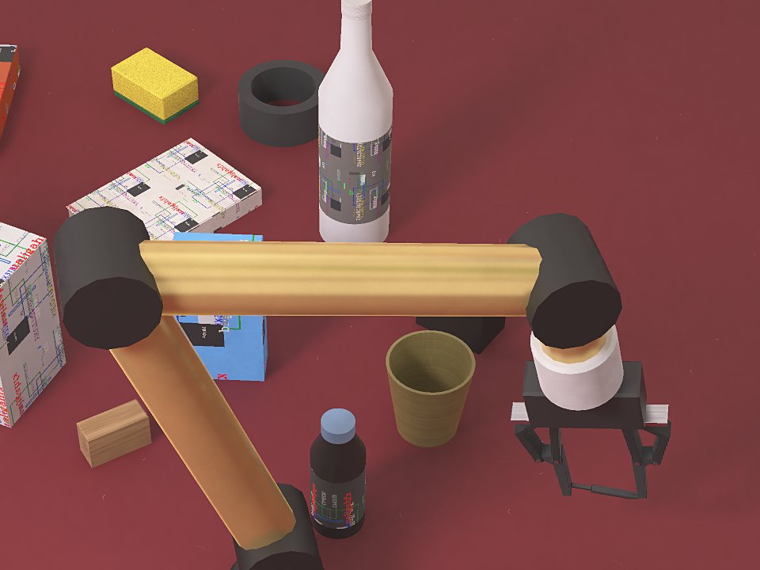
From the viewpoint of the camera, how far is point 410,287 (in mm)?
1171

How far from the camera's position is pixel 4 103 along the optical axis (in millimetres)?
1941

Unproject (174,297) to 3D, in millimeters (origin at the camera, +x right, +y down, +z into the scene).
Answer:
(-141, 8, 1142)

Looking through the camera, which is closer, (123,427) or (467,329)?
(123,427)

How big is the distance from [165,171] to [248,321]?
32.0 cm

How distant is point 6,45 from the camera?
199.8cm

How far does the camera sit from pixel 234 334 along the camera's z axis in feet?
5.291

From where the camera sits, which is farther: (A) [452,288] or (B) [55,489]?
(B) [55,489]

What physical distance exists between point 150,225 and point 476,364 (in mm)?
388

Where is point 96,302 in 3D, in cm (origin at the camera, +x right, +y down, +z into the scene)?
(-19.0, 1.1, 111.9)

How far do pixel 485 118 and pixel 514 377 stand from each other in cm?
42.1

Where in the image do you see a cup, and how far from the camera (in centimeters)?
[429, 373], 161.6 centimeters

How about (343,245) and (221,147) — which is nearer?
(343,245)

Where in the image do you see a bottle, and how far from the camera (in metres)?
[337, 476], 1.457 metres

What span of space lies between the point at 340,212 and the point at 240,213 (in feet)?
0.432

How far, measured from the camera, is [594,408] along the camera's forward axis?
132.0 centimetres

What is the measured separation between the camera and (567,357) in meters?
1.251

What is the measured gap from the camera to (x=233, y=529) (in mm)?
1345

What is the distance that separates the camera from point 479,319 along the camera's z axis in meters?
1.657
